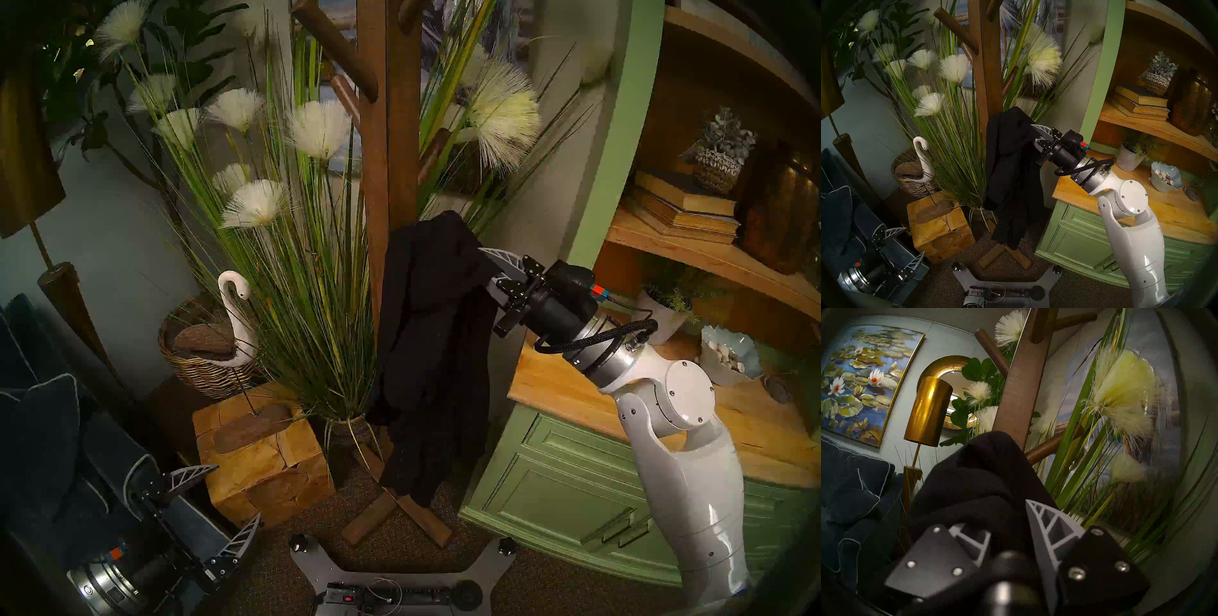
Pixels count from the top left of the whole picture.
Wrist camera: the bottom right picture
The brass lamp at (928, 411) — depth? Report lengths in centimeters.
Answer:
Around 86.6 centimeters.
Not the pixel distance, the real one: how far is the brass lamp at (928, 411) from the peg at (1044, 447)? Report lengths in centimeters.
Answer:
Straight line: 88.9 centimeters.
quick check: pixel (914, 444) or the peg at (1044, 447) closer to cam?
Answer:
The peg at (1044, 447), it seems.
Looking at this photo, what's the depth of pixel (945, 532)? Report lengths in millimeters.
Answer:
Its depth is about 71 millimeters.
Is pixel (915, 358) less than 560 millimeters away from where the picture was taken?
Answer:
no
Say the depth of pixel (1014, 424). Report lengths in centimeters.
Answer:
The depth is 24.4 centimeters.
